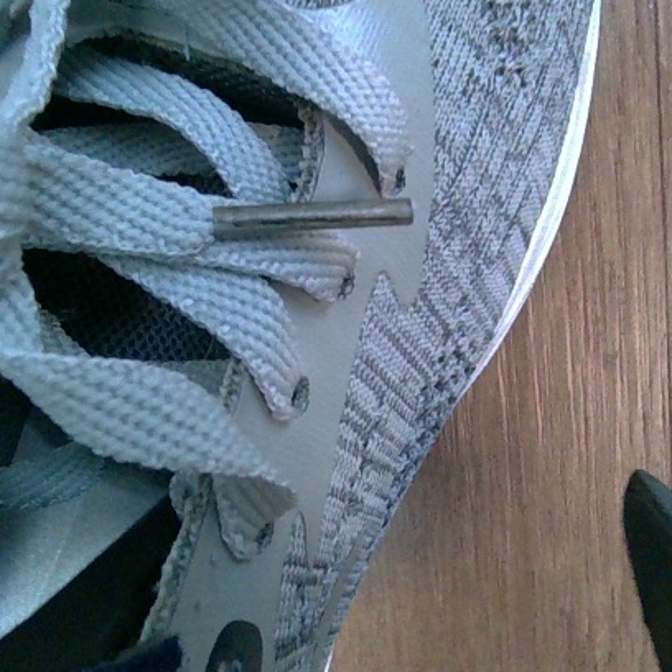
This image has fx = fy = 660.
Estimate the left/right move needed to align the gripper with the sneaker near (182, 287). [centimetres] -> 2.7 centimetres left
